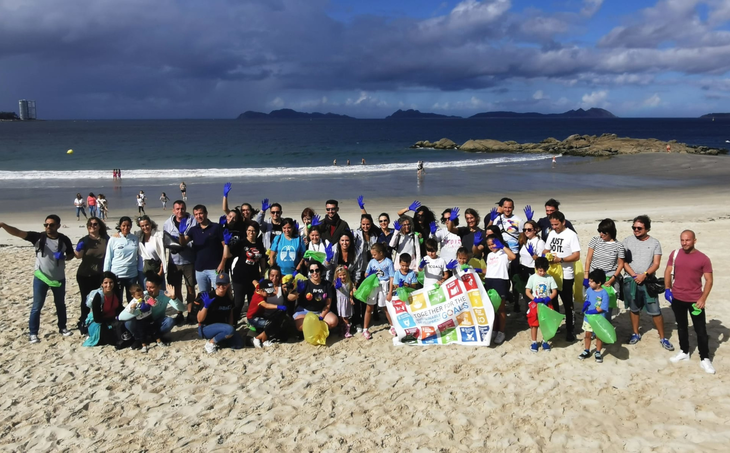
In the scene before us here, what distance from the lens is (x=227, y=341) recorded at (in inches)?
259

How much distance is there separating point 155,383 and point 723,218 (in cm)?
1700

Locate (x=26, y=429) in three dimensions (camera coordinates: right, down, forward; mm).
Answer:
(-3368, 2014, 4855)

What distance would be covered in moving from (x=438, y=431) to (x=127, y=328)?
4323 millimetres

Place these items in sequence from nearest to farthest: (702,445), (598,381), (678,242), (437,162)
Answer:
(702,445)
(598,381)
(678,242)
(437,162)

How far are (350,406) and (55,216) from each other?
452 centimetres

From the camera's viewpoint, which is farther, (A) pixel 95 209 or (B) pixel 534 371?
(A) pixel 95 209

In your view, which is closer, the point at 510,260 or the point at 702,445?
the point at 702,445

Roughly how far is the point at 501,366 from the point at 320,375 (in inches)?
86.0

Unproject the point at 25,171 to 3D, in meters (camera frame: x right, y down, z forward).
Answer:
(-26.22, -4.24, 37.72)

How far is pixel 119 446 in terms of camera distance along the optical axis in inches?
181

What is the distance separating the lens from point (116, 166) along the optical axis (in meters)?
42.0

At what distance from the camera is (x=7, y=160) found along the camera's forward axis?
46.1 meters

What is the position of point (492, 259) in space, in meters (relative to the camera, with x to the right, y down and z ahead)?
(1.72, 0.45, 6.61)

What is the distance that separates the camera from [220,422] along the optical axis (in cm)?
495

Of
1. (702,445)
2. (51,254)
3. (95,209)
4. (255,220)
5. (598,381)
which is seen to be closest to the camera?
(702,445)

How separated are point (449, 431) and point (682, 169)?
120 ft

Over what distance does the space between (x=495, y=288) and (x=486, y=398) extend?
5.54 feet

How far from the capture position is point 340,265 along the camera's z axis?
6.94 metres

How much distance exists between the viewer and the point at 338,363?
6.10 meters

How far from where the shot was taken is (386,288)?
682cm

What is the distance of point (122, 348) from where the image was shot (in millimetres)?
6516
